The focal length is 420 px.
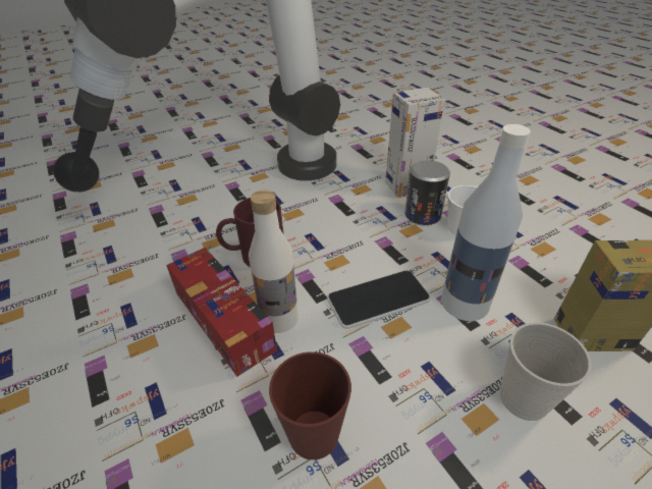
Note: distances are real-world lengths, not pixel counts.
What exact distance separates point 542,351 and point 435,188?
347 mm

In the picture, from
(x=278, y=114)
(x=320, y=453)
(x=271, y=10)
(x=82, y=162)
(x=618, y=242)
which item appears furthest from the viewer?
(x=278, y=114)

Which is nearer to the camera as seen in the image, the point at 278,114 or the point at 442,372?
the point at 442,372

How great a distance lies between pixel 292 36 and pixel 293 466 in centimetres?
71.1

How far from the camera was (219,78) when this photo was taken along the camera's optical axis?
1492mm

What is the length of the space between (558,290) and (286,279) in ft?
1.51

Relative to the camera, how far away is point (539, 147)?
1.08m

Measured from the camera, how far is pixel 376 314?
25.98 inches

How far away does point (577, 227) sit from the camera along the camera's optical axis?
0.83 meters

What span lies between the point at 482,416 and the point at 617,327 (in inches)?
8.94

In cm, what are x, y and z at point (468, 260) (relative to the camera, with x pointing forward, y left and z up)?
(58.7, -19.8, -2.2)

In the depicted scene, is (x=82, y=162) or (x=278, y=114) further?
(x=278, y=114)

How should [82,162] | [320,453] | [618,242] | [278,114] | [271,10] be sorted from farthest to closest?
[278,114] > [271,10] > [82,162] > [618,242] > [320,453]

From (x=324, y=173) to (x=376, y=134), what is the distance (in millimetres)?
259

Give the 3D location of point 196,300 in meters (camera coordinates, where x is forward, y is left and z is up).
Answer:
(0.606, 0.187, -0.080)

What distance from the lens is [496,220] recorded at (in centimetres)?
53.4

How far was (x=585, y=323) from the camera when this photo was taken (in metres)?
0.58

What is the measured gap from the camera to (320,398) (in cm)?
52.9

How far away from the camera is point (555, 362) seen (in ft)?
1.75

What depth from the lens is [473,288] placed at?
0.61m

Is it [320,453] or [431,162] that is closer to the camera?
[320,453]

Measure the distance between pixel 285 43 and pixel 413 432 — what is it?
0.70 metres

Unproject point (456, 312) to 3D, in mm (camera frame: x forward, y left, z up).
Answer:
(655, -204, -105)
